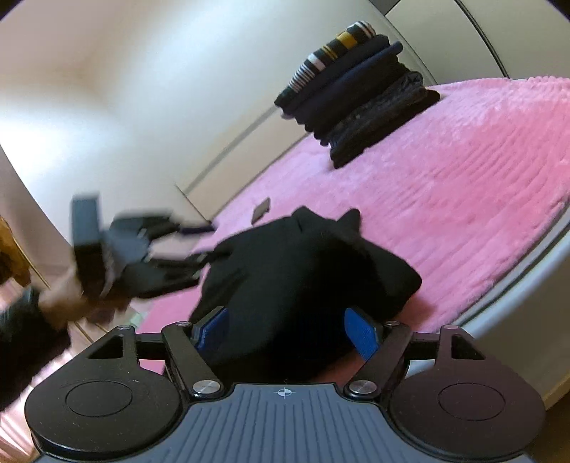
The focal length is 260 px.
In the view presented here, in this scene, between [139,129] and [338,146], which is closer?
[338,146]

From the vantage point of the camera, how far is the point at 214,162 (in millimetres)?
1978

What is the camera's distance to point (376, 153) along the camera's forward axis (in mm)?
498

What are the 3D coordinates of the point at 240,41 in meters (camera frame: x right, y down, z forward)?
(-0.315, -1.583, 1.572)

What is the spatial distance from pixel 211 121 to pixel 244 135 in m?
0.295

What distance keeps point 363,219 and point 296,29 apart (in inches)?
77.79

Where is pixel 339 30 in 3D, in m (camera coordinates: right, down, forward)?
(0.439, -1.645, 1.473)

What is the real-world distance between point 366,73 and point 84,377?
658mm

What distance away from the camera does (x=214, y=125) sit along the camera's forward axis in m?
1.862

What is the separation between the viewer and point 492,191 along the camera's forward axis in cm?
19.4

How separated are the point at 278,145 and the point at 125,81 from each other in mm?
1542

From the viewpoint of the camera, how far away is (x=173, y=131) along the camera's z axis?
1.895 meters

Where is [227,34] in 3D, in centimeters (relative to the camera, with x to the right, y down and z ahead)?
(-42.3, -165.9, 154.7)

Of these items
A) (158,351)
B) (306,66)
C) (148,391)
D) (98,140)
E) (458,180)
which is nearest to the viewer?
(148,391)

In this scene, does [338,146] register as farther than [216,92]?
No

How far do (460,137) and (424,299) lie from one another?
27.9 cm

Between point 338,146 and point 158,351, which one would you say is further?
point 338,146

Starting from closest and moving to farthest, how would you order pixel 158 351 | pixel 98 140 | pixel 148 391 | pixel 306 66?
pixel 148 391 → pixel 158 351 → pixel 306 66 → pixel 98 140

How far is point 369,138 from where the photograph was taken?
566 millimetres

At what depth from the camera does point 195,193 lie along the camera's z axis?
2.090 m

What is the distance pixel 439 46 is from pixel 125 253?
2.073 meters

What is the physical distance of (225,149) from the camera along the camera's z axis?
6.334 ft

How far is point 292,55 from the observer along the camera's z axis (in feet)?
5.245
